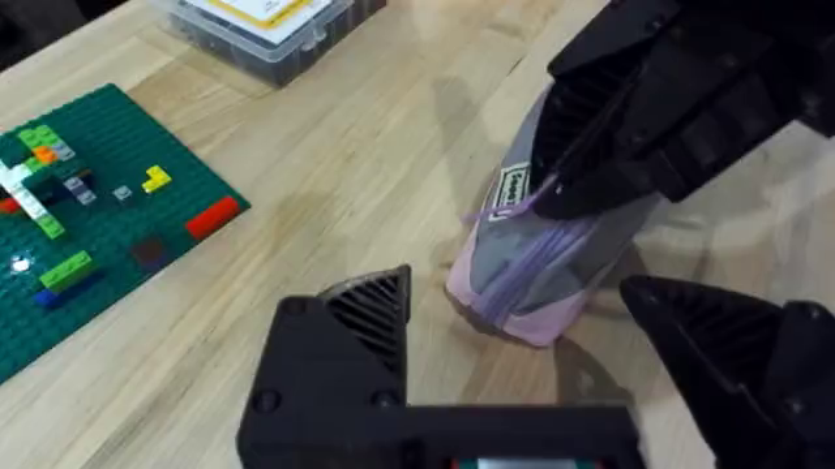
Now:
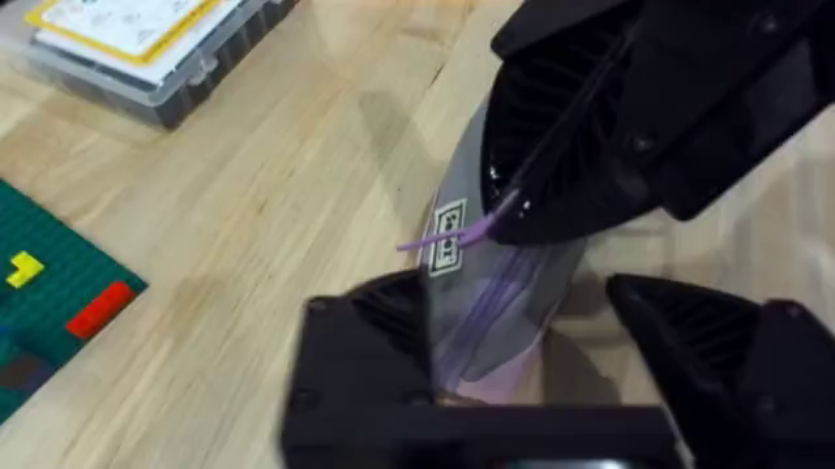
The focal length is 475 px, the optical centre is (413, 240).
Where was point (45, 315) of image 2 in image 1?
[168, 217]
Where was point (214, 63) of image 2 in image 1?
[323, 34]
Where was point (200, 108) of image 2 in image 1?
[306, 73]
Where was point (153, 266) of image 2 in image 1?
[256, 192]
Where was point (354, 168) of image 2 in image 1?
[432, 135]
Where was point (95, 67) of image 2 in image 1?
[229, 26]
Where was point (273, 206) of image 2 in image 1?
[359, 157]
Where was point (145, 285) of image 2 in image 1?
[248, 206]
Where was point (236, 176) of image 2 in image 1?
[331, 130]
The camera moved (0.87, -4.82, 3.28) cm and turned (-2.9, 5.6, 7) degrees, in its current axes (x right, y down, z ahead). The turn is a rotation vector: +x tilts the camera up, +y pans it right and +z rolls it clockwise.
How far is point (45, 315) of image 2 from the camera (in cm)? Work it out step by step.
Match in image 1: (168, 217)
Lens distortion: small
Corrected for the turn = (168, 217) rotated by (2.9, -5.6, -7) degrees = (103, 226)
Shift in y = 226 - 315 = -89 px
Pixels from centre = 226 - 240 = -14 px
Depth = (focal length * move down - pixels from centre * move ahead) / shift = (475 * (-4.82) - (-14) * 3.28) / (-89) = (-2289.5 - (-45.92)) / (-89) = -2243.58 / (-89) = 25.2 cm
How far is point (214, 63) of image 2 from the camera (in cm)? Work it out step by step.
Match in image 1: (323, 34)
Lens distortion: small
Corrected for the turn = (323, 34) rotated by (2.9, -5.6, -7) degrees = (244, 15)
Shift in y = 15 - 63 = -48 px
Pixels from centre = 15 - 240 = -225 px
Depth = (focal length * move down - pixels from centre * move ahead) / shift = (475 * (-4.82) - (-225) * 3.28) / (-48) = (-2289.5 - (-738)) / (-48) = -1551.5 / (-48) = 32.3 cm
